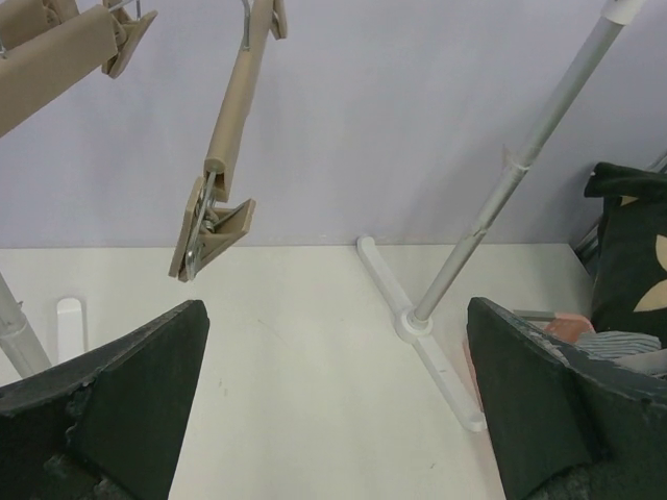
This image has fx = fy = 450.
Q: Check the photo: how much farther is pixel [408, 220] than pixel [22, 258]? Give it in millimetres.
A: Approximately 163 mm.
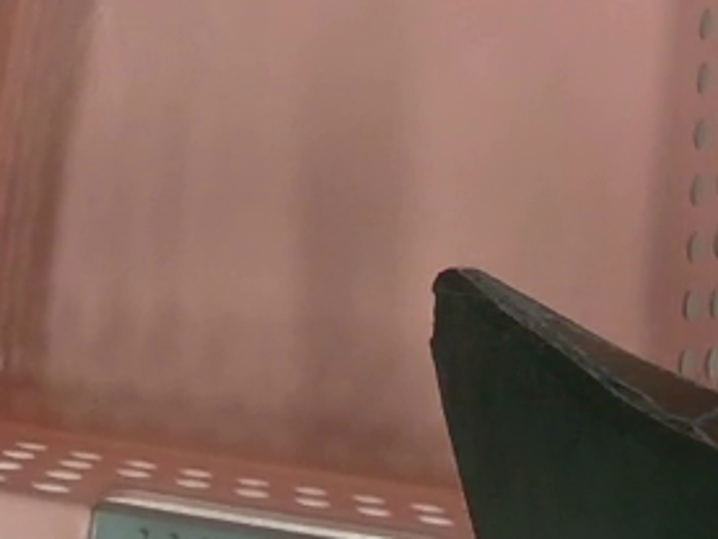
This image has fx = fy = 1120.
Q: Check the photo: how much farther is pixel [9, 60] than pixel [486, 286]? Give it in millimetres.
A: Approximately 175 mm.
